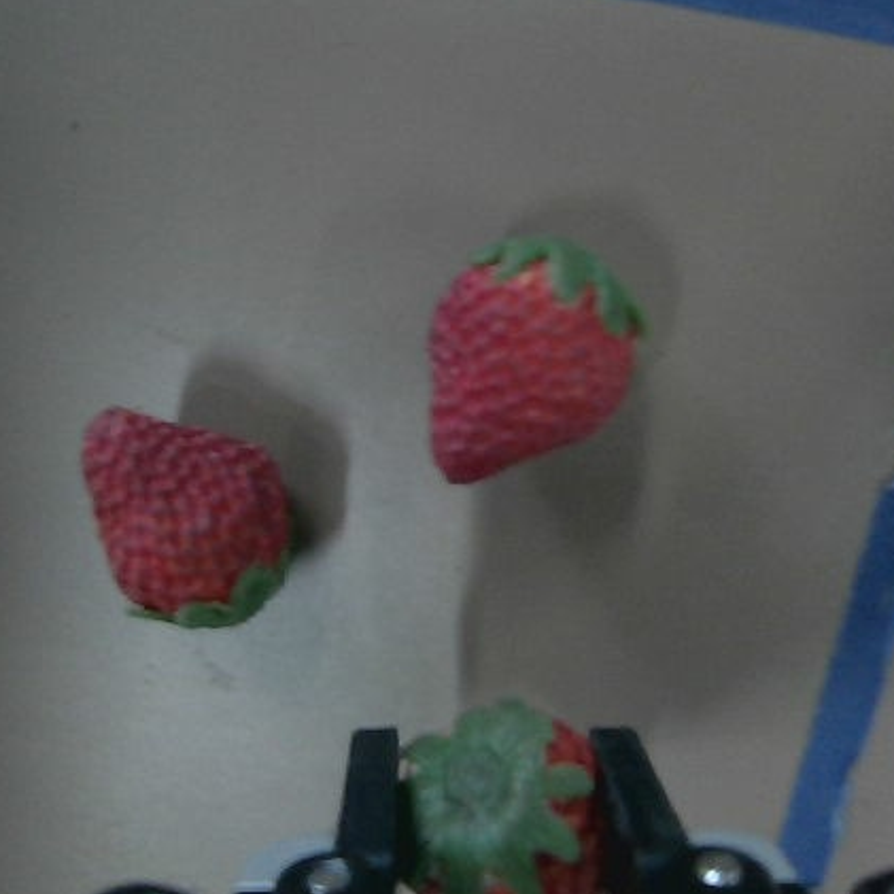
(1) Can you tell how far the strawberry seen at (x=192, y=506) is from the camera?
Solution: around 14.9 cm
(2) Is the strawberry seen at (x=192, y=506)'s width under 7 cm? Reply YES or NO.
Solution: YES
